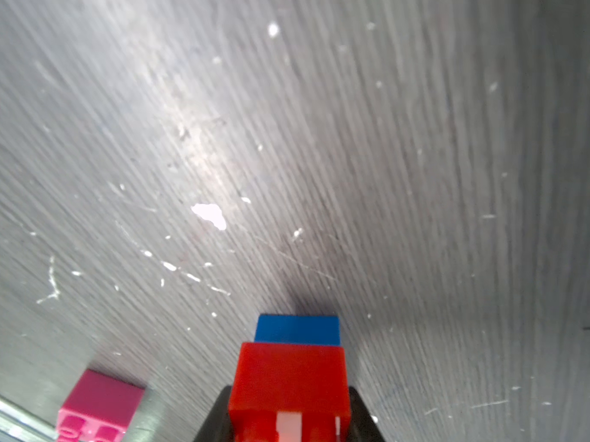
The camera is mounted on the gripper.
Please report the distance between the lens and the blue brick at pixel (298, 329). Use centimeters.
approximately 10.3 cm
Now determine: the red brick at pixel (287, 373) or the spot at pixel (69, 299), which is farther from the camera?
the spot at pixel (69, 299)
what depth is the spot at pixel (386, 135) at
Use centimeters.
approximately 7.0 cm
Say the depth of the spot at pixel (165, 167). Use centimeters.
approximately 8.0 cm
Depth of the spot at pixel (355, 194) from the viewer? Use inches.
approximately 3.1 in
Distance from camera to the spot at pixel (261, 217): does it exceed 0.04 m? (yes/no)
yes
